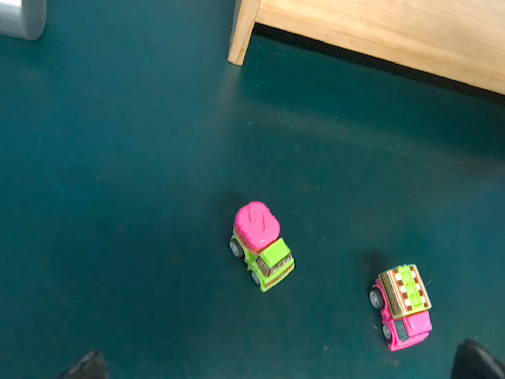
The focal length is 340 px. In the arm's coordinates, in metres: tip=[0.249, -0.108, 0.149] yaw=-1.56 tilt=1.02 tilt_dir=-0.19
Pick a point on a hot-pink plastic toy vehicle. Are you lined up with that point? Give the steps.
Hot-pink plastic toy vehicle: at (399, 286)
Going straight down, the gripper lands at: (203, 370)
Gap right in the image ≈ 0.124 m
Gap up in the image ≈ 0.045 m
Image right, in the arm's axes = (cos(yaw), sin(yaw)) = (cos(-1.56), sin(-1.56)) = (0.011, -1.000)
Image up, in the arm's axes = (-sin(yaw), cos(yaw)) = (1.000, 0.011)
Move = gap right · image right + gap up · image up = 0.124 · (0.011, -1.000) + 0.045 · (1.000, 0.011) = (0.046, -0.124) m
Goal = tip + move = (0.249, -0.108) + (0.046, -0.124) = (0.295, -0.232) m
Length of the move = √(0.046² + (-0.124)²) = 0.132 m
Lined up (within 0.02 m)? 0.132 ≥ 0.02, so no
